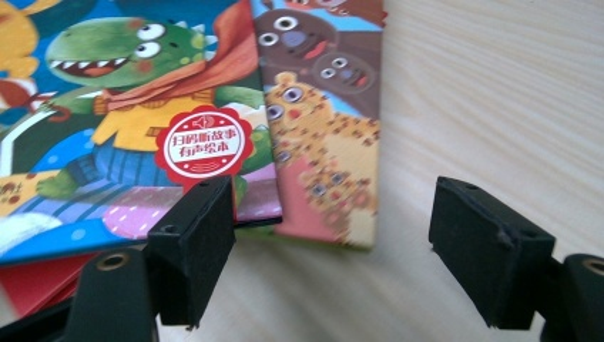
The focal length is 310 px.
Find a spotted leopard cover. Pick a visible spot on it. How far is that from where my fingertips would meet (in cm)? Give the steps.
Where the fingertips would meet: at (326, 188), depth ≈ 11.2 cm
Spotted leopard cover: at (324, 153), depth ≈ 12.8 cm
Ahead = object depth - fingertip depth = 12.8 - 11.2 = 1.6 cm
Right of the fingertips ≈ 0.0 cm
Down from the fingertips ≈ -1.4 cm
Distance = sqrt(ahead^2 + right^2 + down^2) = sqrt(1.6^2 + 0.0^2 + (-1.4)^2) = 2.1 cm
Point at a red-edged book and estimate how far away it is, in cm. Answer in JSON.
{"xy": [36, 281], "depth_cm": 10.0}
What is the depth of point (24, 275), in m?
0.101
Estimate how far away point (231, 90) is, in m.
0.133
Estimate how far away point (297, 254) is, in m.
0.135
